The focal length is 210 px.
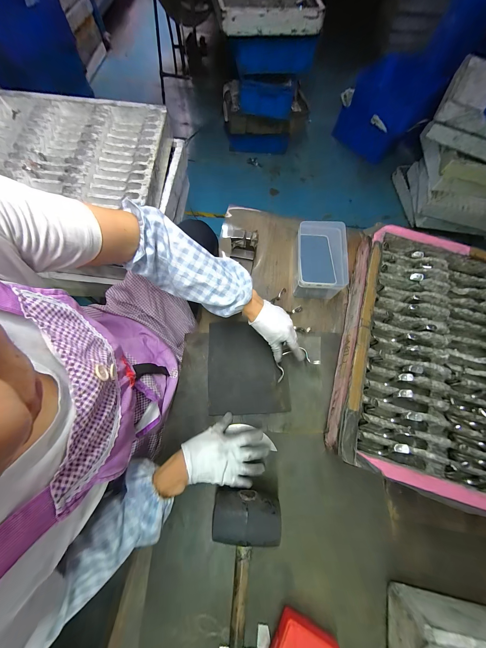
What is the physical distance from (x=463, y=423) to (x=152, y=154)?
1.028 meters

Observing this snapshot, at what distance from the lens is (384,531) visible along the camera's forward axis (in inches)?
16.14

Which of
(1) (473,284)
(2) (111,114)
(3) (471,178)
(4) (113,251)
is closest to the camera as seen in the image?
(4) (113,251)

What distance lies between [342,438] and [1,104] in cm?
133.5

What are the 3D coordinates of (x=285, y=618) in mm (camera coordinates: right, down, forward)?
(72, 497, 360)

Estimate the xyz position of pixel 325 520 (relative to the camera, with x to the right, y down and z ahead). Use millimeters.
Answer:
(159, 378, 410)

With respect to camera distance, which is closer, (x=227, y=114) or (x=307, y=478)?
(x=307, y=478)

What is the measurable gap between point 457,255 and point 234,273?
22.71 inches

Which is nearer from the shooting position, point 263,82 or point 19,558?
point 19,558

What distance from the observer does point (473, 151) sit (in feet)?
4.030

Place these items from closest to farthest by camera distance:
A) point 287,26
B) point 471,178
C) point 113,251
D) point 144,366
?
point 113,251
point 144,366
point 287,26
point 471,178

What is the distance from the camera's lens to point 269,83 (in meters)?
1.425

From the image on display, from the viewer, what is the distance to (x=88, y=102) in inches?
26.62

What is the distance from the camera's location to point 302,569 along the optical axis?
394mm

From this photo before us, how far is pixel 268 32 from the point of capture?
46.04 inches

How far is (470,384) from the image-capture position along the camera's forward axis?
1.523ft

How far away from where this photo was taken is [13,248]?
8.16 inches

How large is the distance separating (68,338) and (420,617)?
0.637 m

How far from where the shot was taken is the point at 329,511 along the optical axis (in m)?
0.409

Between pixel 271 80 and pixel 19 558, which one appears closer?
pixel 19 558

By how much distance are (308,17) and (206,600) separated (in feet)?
7.727

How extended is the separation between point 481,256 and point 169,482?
843mm

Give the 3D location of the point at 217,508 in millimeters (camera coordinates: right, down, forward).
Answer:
(-44, 317, 367)
